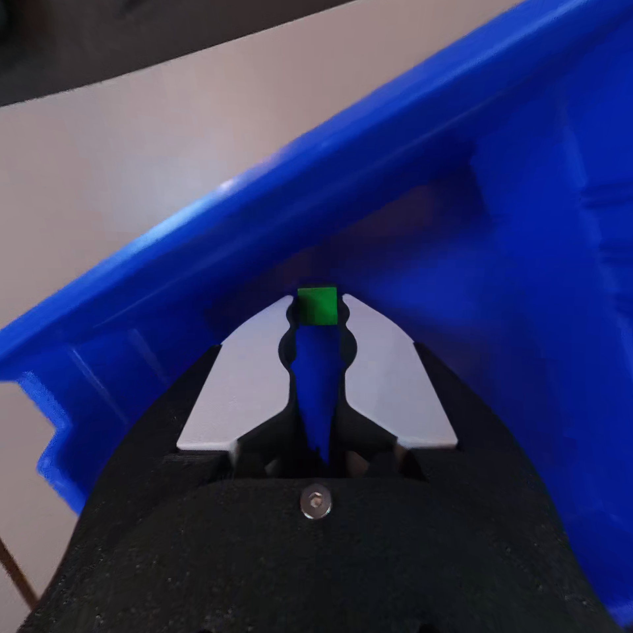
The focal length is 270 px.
So how far away from us is the blue bin at x=239, y=219 in this picture in inches? Use a full sentence.
In this image, the depth of the blue bin at x=239, y=219 is roughly 2.8 inches.

Estimate how far from the lens pixel x=13, y=100 is. (in inches) Use a full sentence.
The image puts pixel x=13, y=100 at a depth of 5.9 inches.

Depth reading at pixel x=523, y=242 in inches? Use a full sentence.
Pixel x=523, y=242 appears at a camera distance of 5.5 inches.

How much more distant from the viewpoint is pixel x=493, y=392 than pixel x=417, y=371 in inches? Use a full sentence.
The additional distance from the camera to pixel x=493, y=392, beyond pixel x=417, y=371, is 3.7 inches.

What distance is the small green cube at x=316, y=306 from the camera at in inches? Use a full sentence.
The range from the camera to the small green cube at x=316, y=306 is 5.5 inches.

Can you tell how far pixel x=224, y=209 is from the camera in inches? Use a full sentence.
The image puts pixel x=224, y=209 at a depth of 2.4 inches.

Estimate the camera's range to pixel x=228, y=185. (in inches) Use a full sentence.
In this image, the depth of pixel x=228, y=185 is roughly 2.4 inches.

Along the viewing direction, how far away is pixel x=297, y=359 in inches? Use a full sentence.
Judging by eye, pixel x=297, y=359 is 6.9 inches from the camera.

